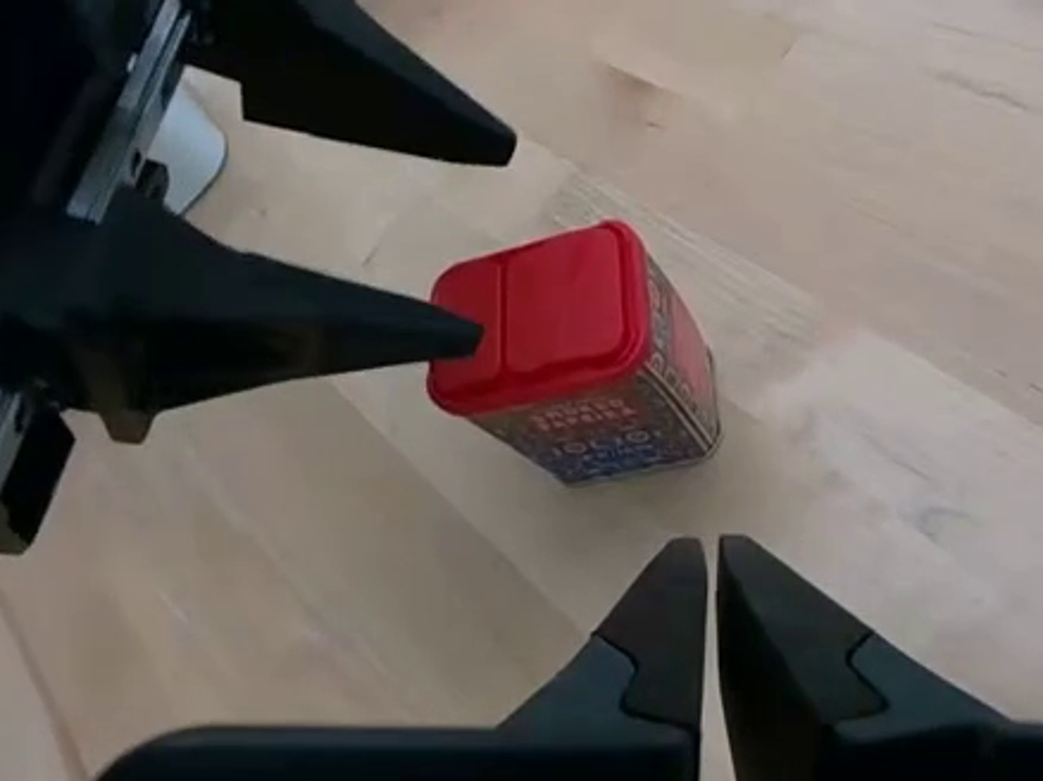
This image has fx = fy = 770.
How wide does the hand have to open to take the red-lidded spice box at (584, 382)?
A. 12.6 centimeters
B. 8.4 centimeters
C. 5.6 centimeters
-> B
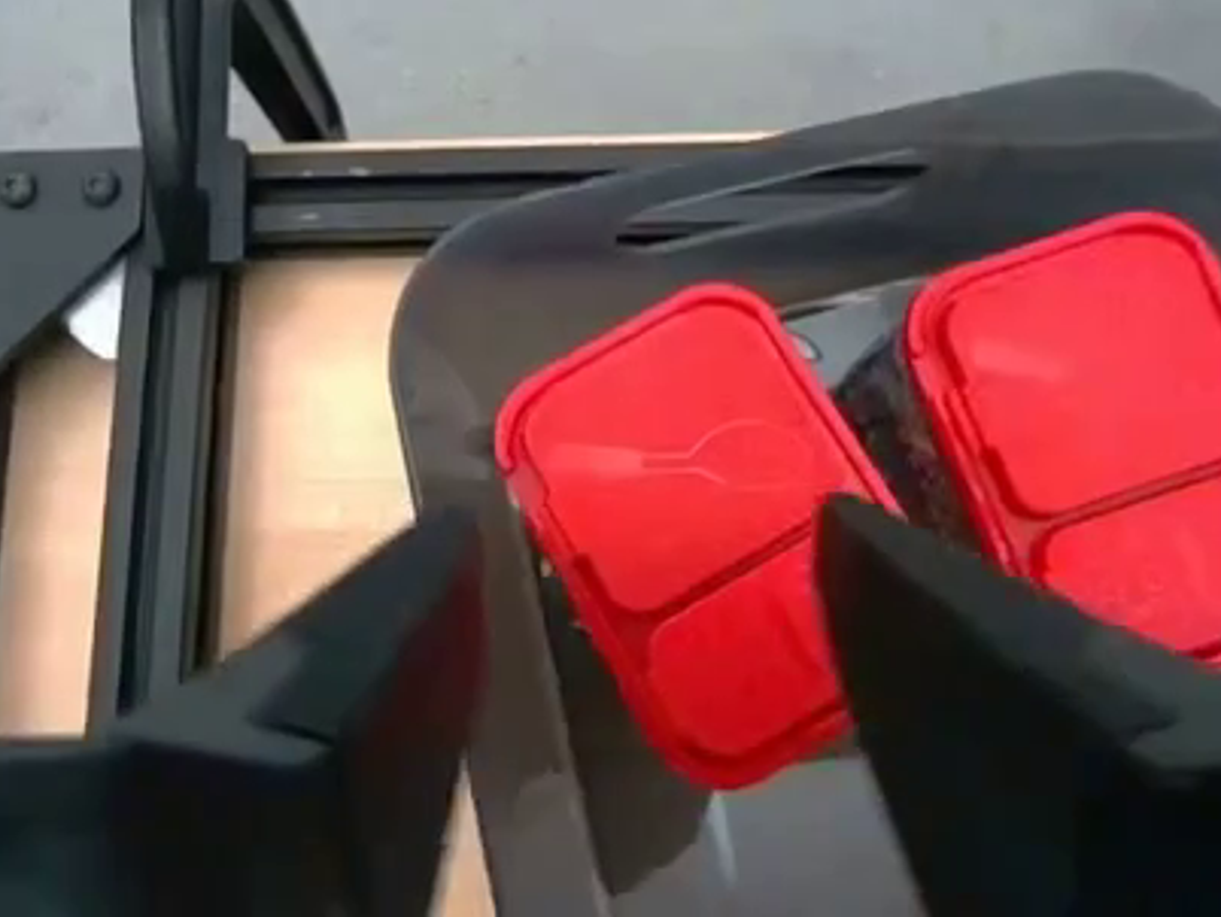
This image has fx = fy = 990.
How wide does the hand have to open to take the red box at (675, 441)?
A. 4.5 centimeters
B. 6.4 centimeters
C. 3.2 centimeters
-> A
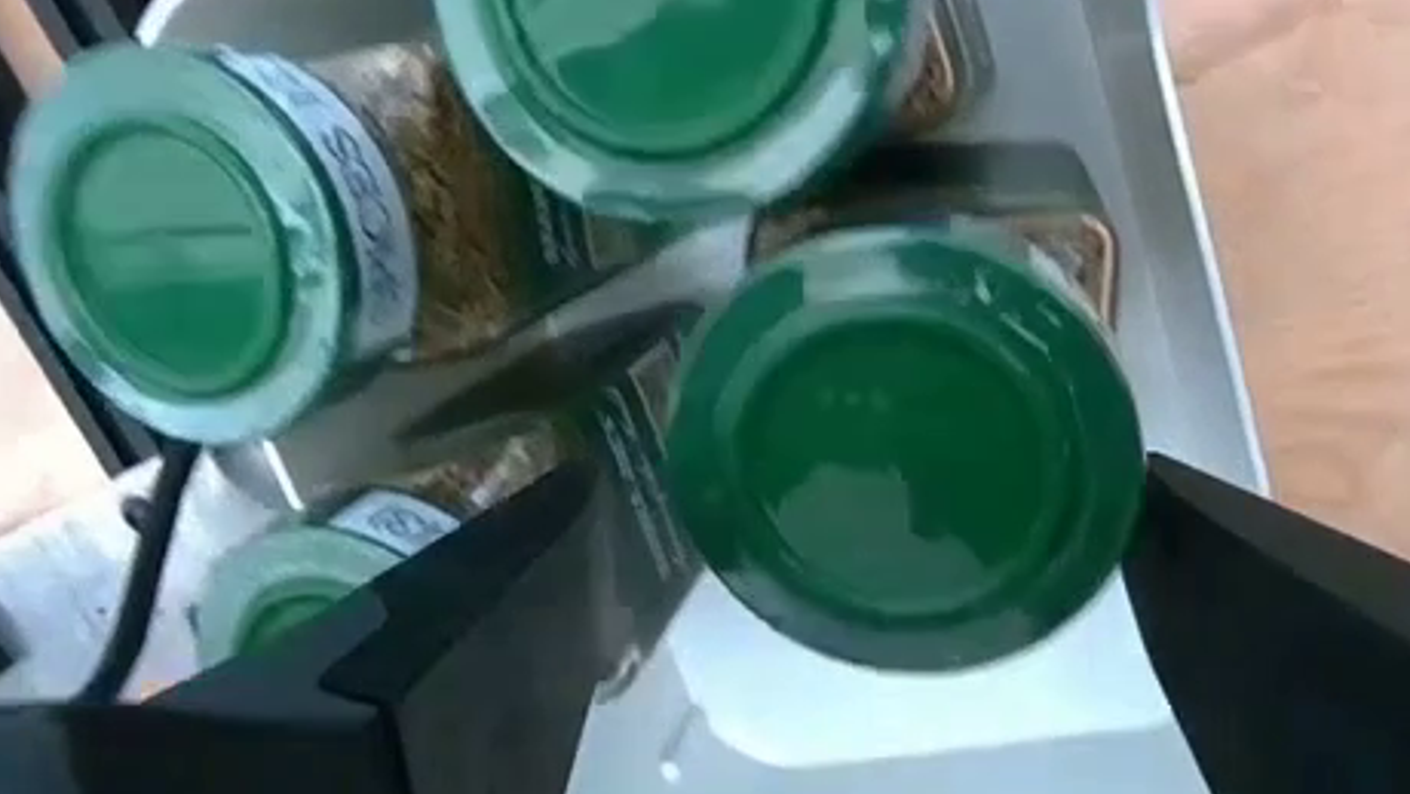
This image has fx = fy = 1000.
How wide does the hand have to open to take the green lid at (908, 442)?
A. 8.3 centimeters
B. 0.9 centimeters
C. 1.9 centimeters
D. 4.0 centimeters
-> D
